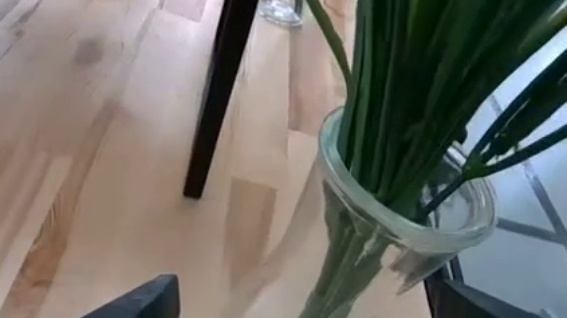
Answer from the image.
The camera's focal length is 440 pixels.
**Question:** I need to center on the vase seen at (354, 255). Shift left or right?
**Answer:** Right, no doubt.

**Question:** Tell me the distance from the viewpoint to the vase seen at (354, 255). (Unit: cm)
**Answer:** It's 11.1 cm away.

